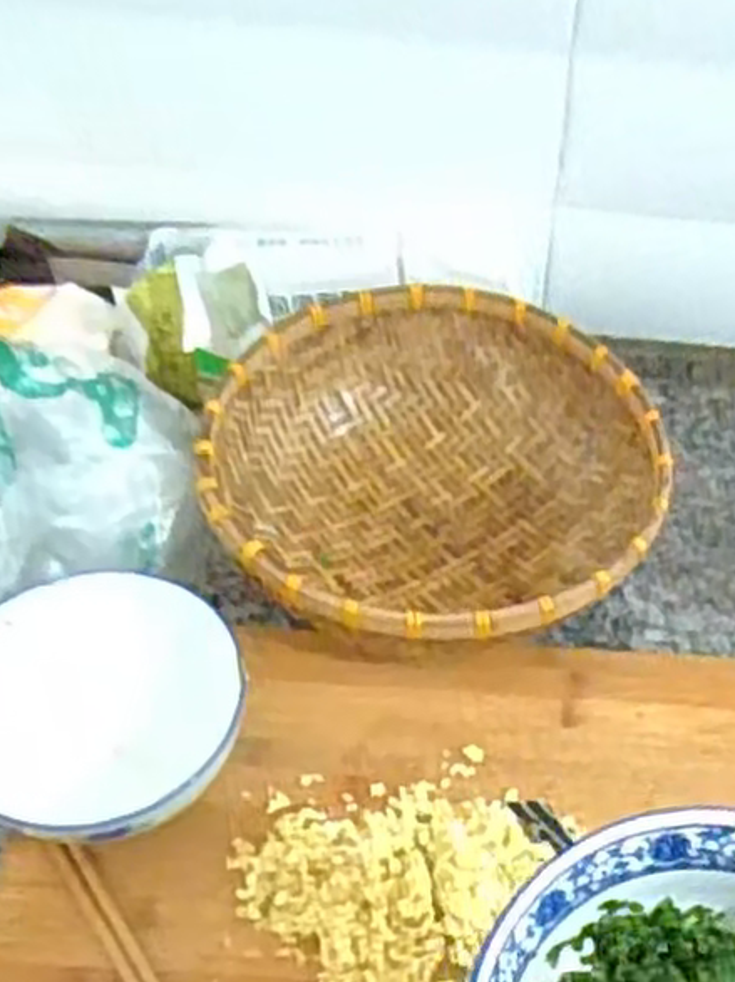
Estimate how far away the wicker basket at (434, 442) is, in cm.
73.2
